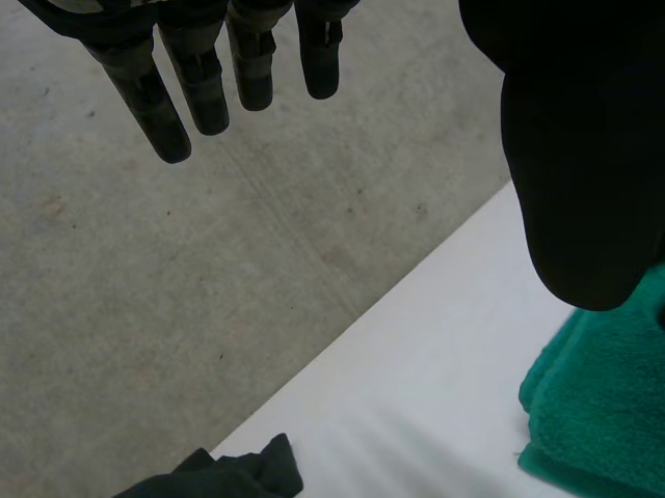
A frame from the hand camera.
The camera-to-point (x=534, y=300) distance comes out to 408 mm.
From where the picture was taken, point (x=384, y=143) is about 723 mm away.
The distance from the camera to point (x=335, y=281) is 683 mm.
